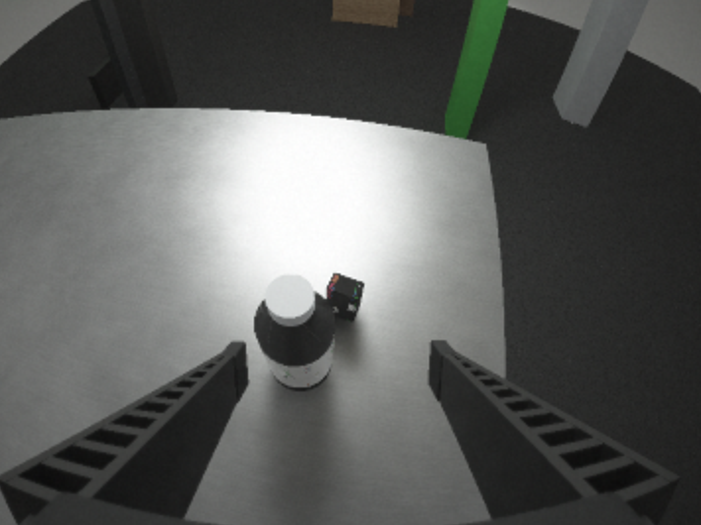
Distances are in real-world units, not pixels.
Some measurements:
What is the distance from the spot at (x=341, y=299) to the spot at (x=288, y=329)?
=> about 10.6cm
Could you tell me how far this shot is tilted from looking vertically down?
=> about 32 deg
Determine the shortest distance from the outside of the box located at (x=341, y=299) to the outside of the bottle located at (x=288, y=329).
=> about 2.7cm
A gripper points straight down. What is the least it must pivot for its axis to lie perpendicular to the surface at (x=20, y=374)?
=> about 0 deg
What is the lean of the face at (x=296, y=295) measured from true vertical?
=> about 90 deg
